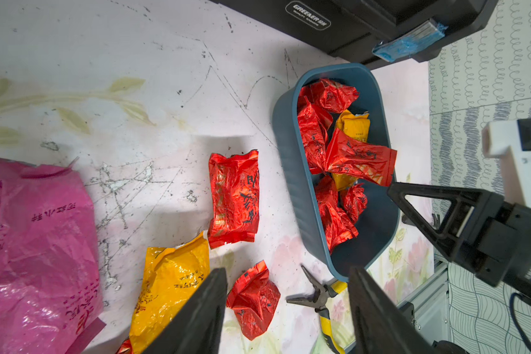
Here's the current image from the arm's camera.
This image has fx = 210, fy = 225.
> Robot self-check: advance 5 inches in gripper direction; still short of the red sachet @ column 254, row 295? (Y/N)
N
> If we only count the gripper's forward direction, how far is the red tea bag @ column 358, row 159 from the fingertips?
roughly 7.0 inches
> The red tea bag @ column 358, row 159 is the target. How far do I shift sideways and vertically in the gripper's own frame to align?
3.5 inches to the right, 1.3 inches down
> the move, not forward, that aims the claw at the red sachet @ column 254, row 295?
1.3 inches to the left, 5.0 inches down
